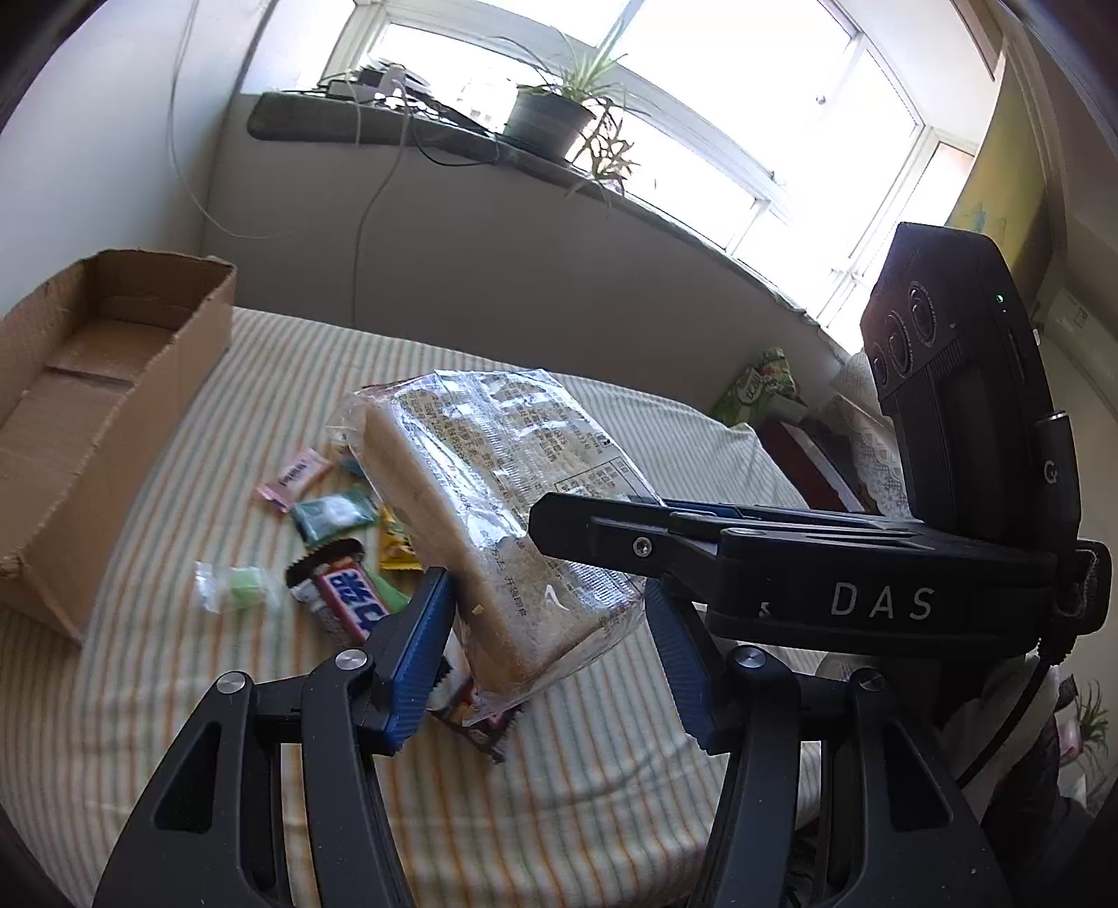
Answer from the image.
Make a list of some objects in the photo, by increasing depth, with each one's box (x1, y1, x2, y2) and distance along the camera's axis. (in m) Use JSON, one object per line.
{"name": "yellow candy wrapper", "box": [379, 503, 423, 572], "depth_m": 0.201}
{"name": "pink candy wrapper", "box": [256, 447, 332, 513], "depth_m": 0.213}
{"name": "potted green plant", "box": [502, 25, 621, 162], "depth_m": 0.513}

